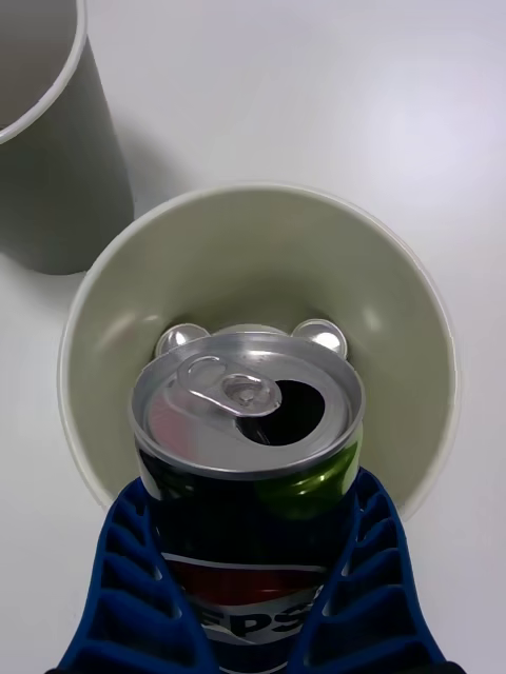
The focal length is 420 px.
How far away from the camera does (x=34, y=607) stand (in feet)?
1.248

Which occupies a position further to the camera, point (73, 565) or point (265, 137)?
point (265, 137)

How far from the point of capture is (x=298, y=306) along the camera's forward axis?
36.2 cm

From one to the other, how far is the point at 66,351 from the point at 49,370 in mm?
268

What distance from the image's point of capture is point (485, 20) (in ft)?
1.841

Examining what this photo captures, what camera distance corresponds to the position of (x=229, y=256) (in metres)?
0.297

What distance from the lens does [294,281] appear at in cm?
32.9

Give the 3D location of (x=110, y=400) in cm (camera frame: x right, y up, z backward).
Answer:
(-8.1, -3.6, -24.3)

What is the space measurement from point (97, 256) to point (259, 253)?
22.2cm

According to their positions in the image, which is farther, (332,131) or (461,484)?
(332,131)

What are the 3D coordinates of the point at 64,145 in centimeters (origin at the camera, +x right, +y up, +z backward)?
(-11.7, 12.4, -26.2)

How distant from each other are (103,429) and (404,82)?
0.567 m

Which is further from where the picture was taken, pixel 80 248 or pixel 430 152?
pixel 430 152

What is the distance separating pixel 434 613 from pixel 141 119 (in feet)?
2.066

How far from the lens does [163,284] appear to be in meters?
0.282

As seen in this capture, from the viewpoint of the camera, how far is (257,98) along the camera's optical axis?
1.701ft

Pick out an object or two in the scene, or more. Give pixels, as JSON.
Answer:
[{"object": "can", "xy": [249, 473]}]

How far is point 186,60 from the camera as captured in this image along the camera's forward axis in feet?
1.736
